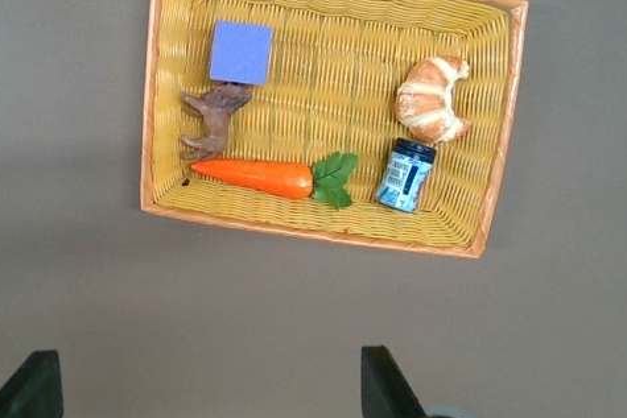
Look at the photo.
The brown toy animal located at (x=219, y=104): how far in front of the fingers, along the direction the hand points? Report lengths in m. 0.43 m
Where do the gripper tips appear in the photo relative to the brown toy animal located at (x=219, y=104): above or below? below
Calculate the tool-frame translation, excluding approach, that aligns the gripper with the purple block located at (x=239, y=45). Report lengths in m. 0.01 m to the right, 0.15 m up
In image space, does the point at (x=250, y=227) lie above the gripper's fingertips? yes
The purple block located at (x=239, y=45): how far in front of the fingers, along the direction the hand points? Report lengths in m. 0.39 m
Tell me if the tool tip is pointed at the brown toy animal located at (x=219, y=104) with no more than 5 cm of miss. no
